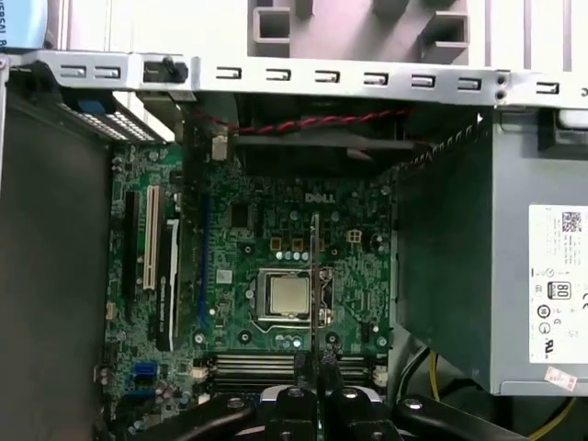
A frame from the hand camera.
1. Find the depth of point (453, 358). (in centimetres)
21.6 cm
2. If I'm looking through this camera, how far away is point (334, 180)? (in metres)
0.321 m
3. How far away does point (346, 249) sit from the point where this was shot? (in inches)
12.6 in
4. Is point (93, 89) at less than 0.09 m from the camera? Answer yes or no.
no
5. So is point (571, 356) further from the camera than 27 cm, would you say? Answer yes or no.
no
